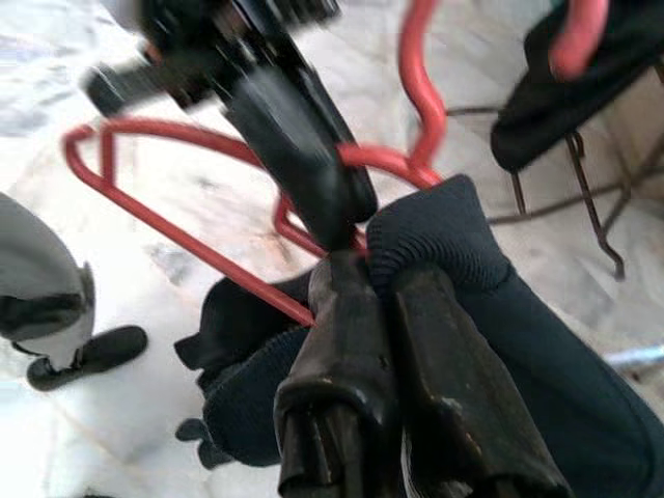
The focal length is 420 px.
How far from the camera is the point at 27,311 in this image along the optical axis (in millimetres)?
382

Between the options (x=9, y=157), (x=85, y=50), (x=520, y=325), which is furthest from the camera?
(x=85, y=50)

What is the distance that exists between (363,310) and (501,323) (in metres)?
0.053

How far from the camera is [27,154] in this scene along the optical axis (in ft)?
2.889

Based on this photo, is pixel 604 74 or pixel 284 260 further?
pixel 284 260

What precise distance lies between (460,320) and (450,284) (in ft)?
0.042

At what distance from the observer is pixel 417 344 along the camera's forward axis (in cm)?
6.4

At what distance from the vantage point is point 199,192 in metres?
0.975

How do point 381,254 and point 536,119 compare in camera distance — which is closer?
point 381,254

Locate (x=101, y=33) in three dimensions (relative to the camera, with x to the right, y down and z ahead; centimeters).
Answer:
(-60.4, -54.2, 108.4)

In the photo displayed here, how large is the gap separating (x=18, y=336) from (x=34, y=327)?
1.8cm

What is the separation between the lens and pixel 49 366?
680 mm

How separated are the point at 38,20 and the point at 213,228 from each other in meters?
0.707

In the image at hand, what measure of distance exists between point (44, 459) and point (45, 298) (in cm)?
45.7

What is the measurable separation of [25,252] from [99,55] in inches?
36.73

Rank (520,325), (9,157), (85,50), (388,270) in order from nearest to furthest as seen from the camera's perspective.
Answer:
1. (388,270)
2. (520,325)
3. (9,157)
4. (85,50)

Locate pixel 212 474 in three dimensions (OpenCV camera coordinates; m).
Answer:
(-0.210, 0.404, 0.721)

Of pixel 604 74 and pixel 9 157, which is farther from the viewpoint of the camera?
pixel 9 157

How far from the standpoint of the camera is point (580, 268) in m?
1.169

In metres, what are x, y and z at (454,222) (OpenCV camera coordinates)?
(0.027, -0.004, 0.094)

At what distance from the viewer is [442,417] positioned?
0.190 feet

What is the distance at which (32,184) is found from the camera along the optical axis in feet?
2.806

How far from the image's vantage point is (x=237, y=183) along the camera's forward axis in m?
1.005
